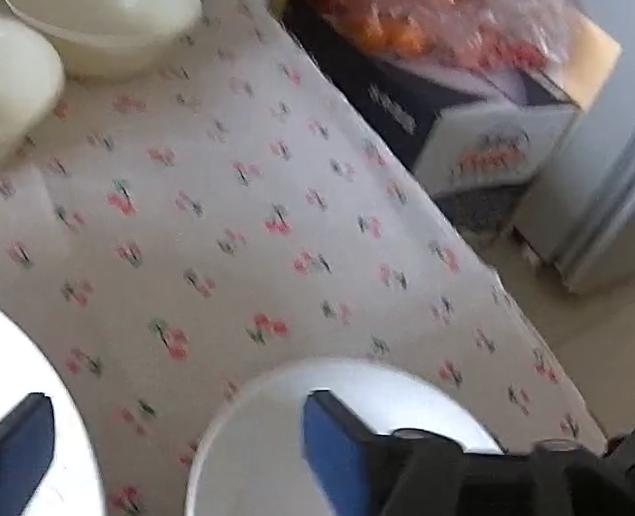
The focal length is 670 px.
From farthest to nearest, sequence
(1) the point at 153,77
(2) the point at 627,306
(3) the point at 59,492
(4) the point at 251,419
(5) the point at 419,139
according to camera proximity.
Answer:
(2) the point at 627,306 > (5) the point at 419,139 > (1) the point at 153,77 > (4) the point at 251,419 > (3) the point at 59,492

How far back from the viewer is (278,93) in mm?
396

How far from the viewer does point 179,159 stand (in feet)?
1.090

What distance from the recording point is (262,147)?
1.179 feet

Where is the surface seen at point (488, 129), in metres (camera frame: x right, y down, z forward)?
(0.178, -0.129, 0.666)

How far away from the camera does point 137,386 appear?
239 mm

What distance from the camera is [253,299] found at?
28.7 cm

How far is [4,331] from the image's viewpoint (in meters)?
0.179

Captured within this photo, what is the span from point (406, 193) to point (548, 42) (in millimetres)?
381

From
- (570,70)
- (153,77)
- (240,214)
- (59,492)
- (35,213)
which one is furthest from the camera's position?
(570,70)

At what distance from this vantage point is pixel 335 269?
0.314 meters

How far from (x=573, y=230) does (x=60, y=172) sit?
69.0 cm

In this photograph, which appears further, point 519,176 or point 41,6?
point 519,176

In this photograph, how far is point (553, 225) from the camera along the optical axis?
842 millimetres

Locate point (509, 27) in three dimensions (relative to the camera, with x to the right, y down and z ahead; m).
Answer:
(0.204, -0.231, 0.644)

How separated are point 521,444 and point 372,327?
0.282 feet

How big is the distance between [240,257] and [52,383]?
0.452 ft

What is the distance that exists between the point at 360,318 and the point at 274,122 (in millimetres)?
138

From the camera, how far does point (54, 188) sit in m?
0.287

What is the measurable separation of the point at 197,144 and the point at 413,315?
14.2cm

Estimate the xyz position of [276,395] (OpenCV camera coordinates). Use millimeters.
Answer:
(-12, 41, 196)

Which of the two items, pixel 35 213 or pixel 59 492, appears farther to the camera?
pixel 35 213

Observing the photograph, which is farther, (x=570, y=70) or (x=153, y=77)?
(x=570, y=70)
